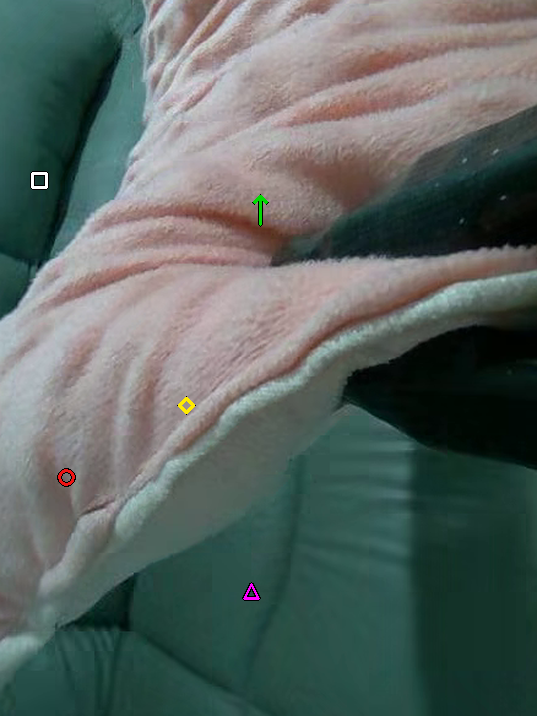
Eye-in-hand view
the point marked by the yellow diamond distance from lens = 7.2 cm
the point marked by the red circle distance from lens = 9.1 cm
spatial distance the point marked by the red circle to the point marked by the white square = 92.5 cm
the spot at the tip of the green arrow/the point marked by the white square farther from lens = the point marked by the white square
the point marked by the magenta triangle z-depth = 56.4 cm
